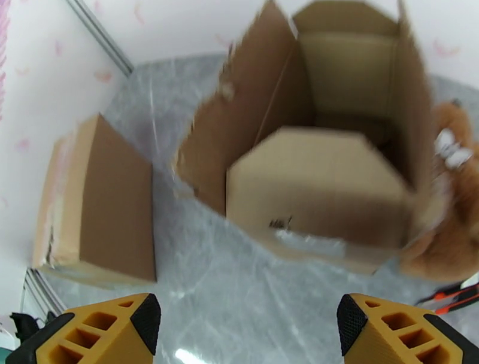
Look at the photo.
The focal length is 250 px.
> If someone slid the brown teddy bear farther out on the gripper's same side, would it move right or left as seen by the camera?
right
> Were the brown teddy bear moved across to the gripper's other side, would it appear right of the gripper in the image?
no
